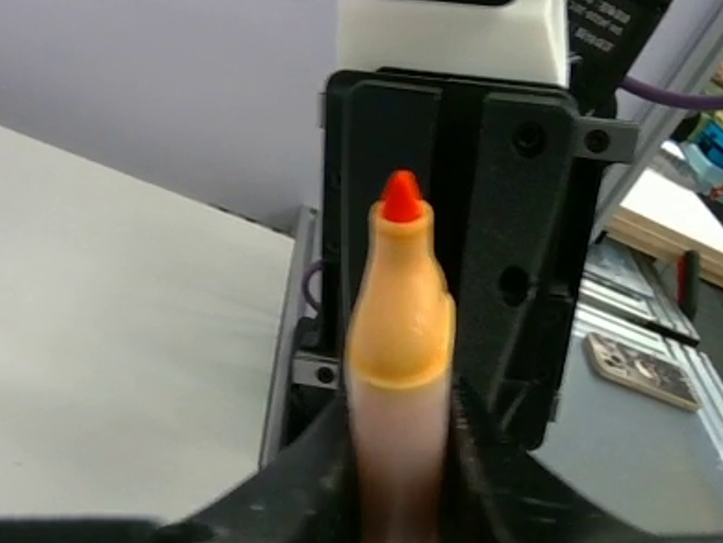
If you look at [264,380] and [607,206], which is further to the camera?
[607,206]

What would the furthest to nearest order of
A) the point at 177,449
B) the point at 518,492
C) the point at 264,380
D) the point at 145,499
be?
the point at 264,380 → the point at 177,449 → the point at 145,499 → the point at 518,492

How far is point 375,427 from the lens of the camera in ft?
0.346

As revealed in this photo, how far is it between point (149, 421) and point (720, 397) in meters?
0.711

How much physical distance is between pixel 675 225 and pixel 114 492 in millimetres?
930

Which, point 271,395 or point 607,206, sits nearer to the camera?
point 271,395

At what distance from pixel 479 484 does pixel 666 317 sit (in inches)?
39.36

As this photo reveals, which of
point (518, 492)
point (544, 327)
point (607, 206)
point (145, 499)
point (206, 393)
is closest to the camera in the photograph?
point (518, 492)

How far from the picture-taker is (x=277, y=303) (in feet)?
2.134

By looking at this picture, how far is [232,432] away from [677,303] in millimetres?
791

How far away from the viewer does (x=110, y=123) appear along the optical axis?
753 millimetres

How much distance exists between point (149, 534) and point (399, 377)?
0.063 m

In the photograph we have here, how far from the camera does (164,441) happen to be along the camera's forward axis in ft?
1.568

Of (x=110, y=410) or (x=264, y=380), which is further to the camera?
(x=264, y=380)

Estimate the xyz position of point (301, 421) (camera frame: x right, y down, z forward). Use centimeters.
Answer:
(-4.3, 10.9, 52.8)

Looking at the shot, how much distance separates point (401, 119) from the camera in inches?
6.39

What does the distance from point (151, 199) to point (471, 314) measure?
0.584 meters

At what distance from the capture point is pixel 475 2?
169 millimetres

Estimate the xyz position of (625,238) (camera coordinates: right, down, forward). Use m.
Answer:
(0.399, -0.050, 1.076)

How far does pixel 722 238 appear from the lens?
115.2cm

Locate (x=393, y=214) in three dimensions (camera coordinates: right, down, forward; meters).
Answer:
(0.004, -0.007, 0.091)

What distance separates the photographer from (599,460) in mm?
664

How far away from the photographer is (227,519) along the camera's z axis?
82 mm
